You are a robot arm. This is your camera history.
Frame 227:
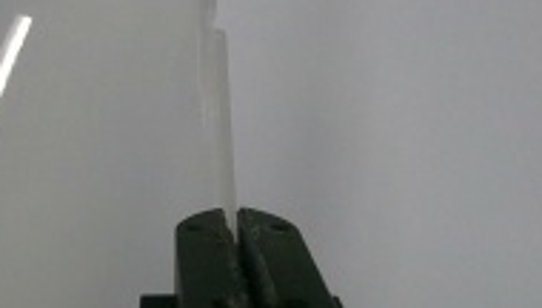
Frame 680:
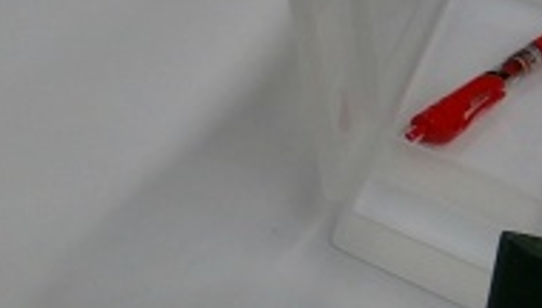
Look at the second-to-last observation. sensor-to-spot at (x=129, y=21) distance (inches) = 9.2
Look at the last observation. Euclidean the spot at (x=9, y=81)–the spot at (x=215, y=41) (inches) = 3.7
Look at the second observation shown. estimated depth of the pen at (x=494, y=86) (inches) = 11.1
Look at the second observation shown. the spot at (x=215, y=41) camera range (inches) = 11.3
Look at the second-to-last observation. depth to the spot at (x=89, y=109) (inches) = 8.2
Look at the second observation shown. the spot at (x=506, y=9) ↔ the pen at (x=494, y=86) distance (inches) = 3.3
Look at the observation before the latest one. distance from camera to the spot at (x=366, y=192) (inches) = 7.1
